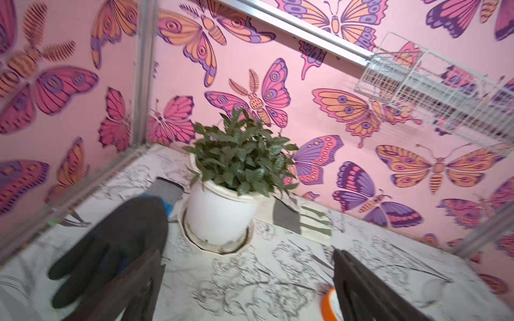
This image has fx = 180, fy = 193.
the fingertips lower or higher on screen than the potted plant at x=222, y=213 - Lower.
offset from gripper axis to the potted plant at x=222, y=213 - Left: 42 mm and down: 123 mm.
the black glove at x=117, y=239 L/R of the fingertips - Left.
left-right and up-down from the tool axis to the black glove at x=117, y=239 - Left: 198 mm and down: 137 mm.
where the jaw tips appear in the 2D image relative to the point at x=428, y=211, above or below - Below.
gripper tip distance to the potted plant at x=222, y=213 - 208 mm.
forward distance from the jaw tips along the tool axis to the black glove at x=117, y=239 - 128 mm.
